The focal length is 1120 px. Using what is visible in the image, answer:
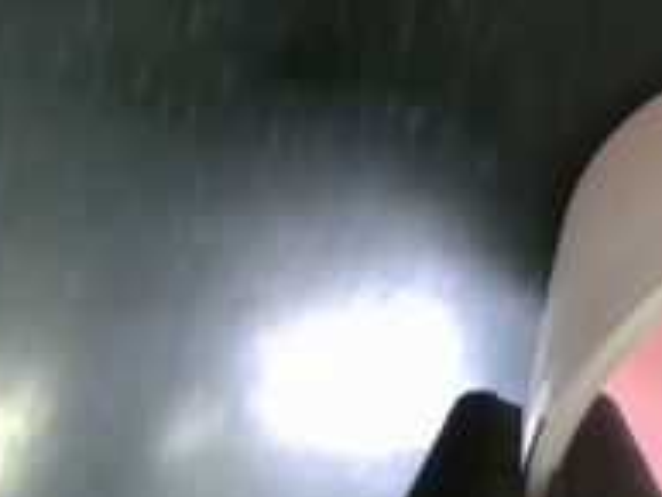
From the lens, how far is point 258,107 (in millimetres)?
157

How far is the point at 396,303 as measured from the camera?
0.167 meters

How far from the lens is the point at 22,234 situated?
159 mm

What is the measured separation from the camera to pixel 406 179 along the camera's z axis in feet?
0.530

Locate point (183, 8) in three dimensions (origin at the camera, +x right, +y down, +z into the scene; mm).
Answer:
(-20, -33, 152)

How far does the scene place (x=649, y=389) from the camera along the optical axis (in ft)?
0.526

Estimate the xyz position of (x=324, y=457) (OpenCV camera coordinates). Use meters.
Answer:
(0.000, 0.031, 0.173)

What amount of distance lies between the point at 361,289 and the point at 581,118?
41 millimetres

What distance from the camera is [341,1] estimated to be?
0.153 meters

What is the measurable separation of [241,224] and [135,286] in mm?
17

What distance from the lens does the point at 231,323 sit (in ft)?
0.543

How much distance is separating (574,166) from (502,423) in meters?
0.078

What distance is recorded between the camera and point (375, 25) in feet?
0.507

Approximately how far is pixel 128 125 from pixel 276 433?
51mm

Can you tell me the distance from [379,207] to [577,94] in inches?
1.32

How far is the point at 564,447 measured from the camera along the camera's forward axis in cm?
8.4

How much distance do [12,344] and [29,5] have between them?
47 mm

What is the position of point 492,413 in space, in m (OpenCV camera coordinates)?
(0.014, 0.014, 0.094)
